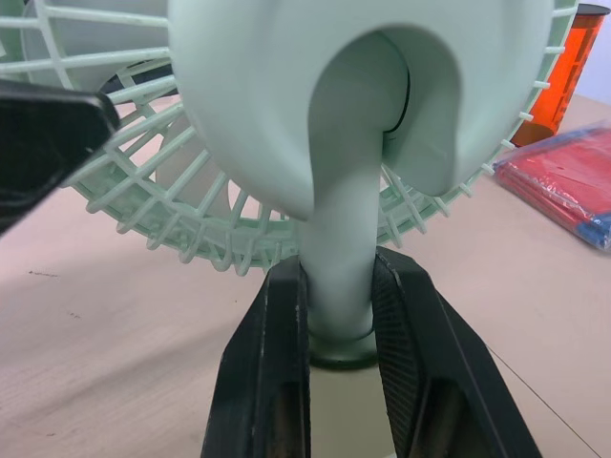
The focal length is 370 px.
- Range to the point at (43, 399) in centimeters? Answer in a sentence.
- The image puts the point at (43, 399) at a depth of 20.8 cm.
- Range to the point at (305, 406) in centimeters? Answer in a sentence.
- The image puts the point at (305, 406) at a depth of 6.2 cm.
- Range to the point at (377, 264) in centimeters? Answer in a sentence.
- The image puts the point at (377, 264) at a depth of 8.2 cm.
